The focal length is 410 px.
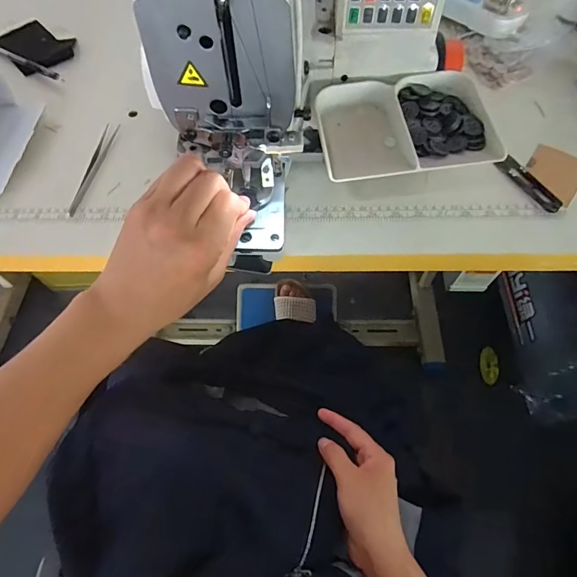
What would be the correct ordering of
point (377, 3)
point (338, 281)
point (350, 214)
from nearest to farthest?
point (377, 3) < point (350, 214) < point (338, 281)

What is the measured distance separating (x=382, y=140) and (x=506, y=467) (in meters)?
0.992

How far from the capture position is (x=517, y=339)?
97.0cm

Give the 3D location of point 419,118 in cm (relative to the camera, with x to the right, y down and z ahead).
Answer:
(12.6, -16.4, 39.3)

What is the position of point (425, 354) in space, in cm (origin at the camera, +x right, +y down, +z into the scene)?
(34.6, 16.8, 103.6)

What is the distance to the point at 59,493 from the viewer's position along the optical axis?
41.0 cm

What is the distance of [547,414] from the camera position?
1014mm

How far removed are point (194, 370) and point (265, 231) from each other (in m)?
0.269

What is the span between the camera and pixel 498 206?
0.448 m

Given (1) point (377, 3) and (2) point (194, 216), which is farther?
(1) point (377, 3)

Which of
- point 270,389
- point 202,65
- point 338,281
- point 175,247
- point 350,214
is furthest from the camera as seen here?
point 338,281

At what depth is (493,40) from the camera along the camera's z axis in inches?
21.52

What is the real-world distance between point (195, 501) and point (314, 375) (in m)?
0.213

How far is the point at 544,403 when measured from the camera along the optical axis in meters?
1.025

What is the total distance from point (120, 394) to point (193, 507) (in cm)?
15.7

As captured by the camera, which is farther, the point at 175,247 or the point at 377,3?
the point at 377,3

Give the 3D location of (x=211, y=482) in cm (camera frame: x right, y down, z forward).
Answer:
(-7.4, 18.7, 39.0)

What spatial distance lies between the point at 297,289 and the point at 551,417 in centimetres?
69.7

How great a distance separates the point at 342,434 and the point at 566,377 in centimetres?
84.3

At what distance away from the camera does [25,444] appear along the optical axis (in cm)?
24.9

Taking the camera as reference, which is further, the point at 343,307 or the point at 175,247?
the point at 343,307

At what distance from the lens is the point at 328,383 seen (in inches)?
20.66

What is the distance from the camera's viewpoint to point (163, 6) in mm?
170
